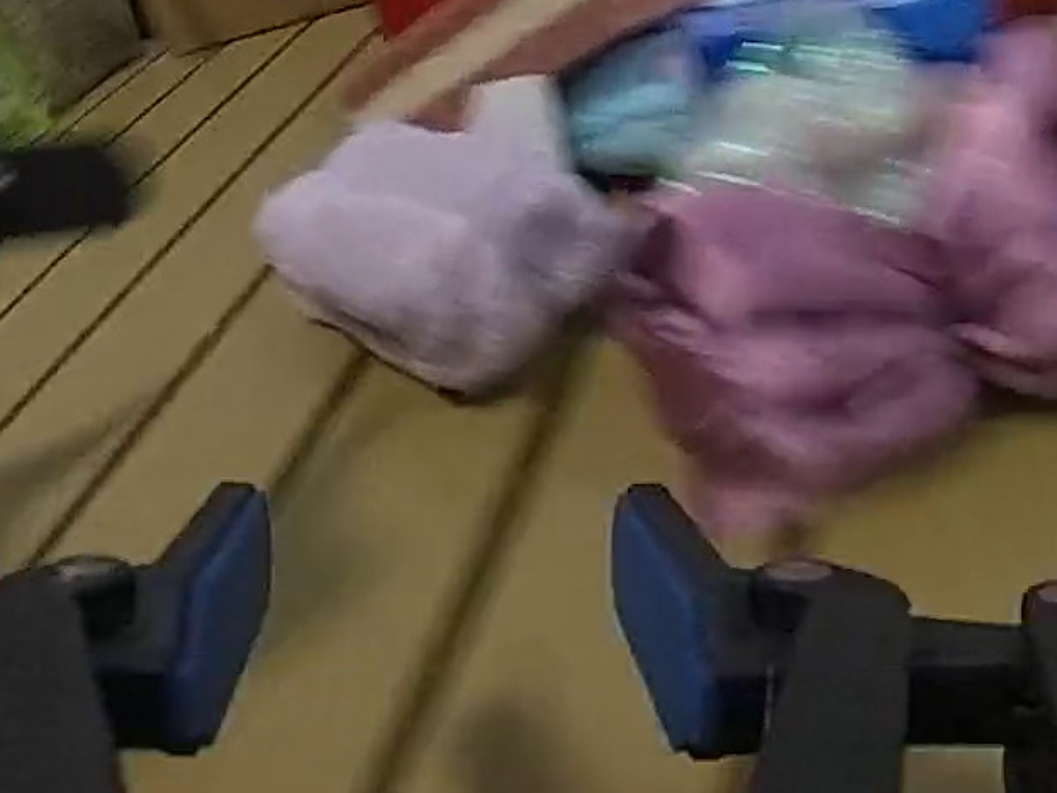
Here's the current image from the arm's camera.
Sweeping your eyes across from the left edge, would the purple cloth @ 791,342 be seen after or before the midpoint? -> After
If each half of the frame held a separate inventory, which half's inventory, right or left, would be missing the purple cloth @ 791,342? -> Left
